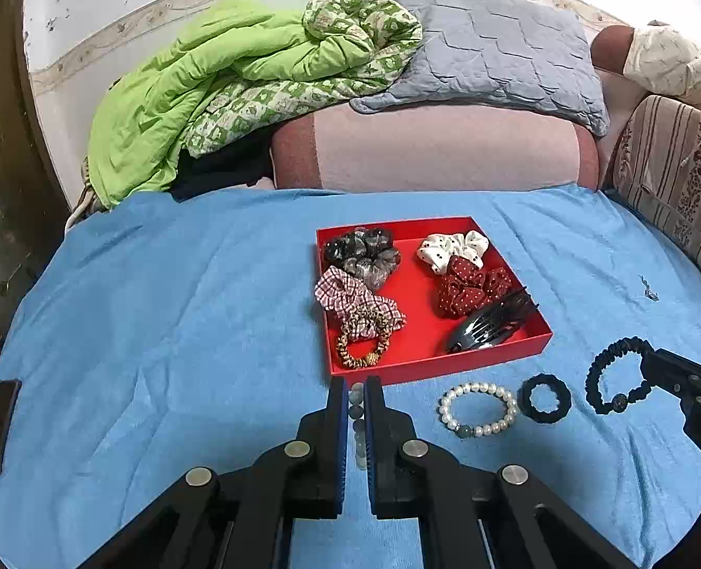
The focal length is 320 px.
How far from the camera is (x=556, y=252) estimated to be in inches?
17.38

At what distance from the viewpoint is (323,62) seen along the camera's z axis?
0.51 metres

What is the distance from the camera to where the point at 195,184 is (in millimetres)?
624

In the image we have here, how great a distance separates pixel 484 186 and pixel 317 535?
69.3 centimetres

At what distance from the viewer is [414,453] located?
0.224ft

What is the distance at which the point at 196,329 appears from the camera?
0.35m

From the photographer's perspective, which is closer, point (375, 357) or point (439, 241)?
point (375, 357)

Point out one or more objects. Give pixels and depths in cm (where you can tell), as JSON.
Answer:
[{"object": "blue towel-covered bed", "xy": [177, 320], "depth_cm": 36.6}, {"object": "white pearl bracelet", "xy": [479, 408]}, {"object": "small black elastic hair tie", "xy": [546, 400]}, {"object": "shallow red cardboard tray", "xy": [468, 359], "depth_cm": 28.7}]

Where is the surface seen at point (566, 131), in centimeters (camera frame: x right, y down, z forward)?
(52.0, -38.3, 58.4)

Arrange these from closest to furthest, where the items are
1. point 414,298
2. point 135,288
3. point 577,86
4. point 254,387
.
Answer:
point 254,387 → point 414,298 → point 135,288 → point 577,86

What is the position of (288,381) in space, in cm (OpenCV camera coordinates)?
(-6.1, 9.5, 30.2)

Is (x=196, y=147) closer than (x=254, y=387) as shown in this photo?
No

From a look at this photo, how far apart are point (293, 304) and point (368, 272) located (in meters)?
0.10

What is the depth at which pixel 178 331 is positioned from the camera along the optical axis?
35.1 cm

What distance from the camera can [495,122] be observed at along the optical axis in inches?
23.00

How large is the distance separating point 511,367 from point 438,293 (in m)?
0.13

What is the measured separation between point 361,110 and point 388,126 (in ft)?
0.21

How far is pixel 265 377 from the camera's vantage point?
306 millimetres
